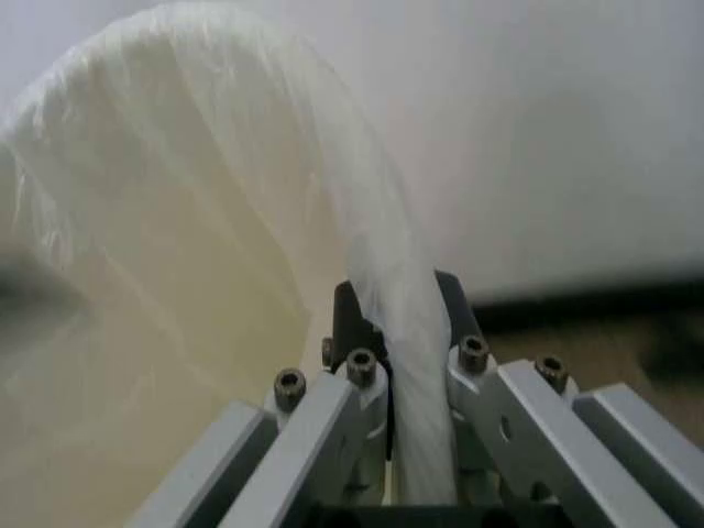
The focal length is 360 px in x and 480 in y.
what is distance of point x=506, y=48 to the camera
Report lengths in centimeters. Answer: approx. 30.9 cm
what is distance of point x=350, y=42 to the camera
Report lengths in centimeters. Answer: approx. 34.0 cm
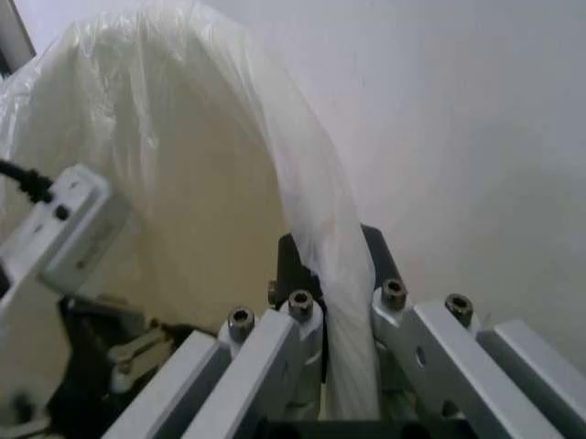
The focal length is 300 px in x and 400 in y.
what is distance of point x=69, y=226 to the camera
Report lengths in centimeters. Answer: approx. 13.0 cm
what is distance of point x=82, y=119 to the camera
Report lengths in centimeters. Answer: approx. 16.6 cm
